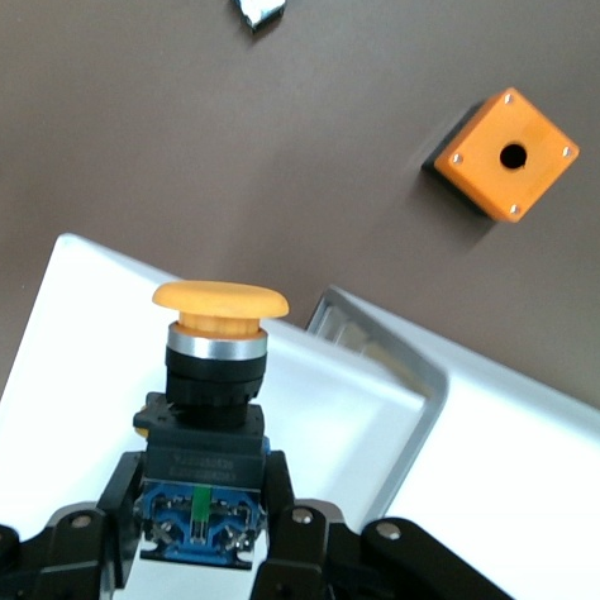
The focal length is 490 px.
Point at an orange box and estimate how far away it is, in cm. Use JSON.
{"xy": [505, 153], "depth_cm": 39.4}
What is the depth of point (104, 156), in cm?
45.8
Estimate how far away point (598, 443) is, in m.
0.205
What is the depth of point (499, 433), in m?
0.203
